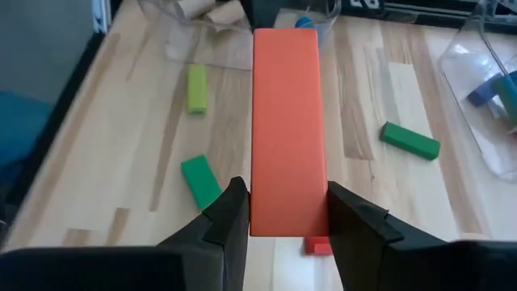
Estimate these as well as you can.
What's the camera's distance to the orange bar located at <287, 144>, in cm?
10.2 cm.
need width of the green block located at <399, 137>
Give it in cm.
2.7 cm.
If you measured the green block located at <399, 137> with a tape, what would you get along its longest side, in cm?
7.8 cm.
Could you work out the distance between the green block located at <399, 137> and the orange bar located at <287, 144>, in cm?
29.8 cm.
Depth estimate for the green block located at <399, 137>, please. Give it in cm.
34.5 cm.
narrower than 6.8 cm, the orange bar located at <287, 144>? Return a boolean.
True
